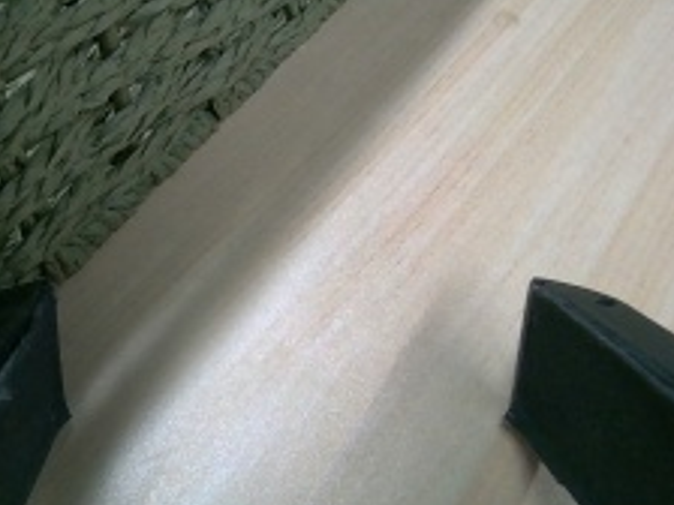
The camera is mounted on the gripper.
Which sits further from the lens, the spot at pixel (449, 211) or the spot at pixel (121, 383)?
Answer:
the spot at pixel (449, 211)
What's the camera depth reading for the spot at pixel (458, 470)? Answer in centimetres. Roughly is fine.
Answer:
roughly 10 cm
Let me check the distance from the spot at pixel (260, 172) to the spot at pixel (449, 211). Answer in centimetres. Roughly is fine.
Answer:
roughly 4 cm
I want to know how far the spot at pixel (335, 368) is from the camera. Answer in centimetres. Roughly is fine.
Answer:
roughly 10 cm
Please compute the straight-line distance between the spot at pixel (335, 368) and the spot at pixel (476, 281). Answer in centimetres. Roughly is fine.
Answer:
roughly 3 cm
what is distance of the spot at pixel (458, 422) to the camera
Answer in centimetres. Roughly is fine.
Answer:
roughly 10 cm
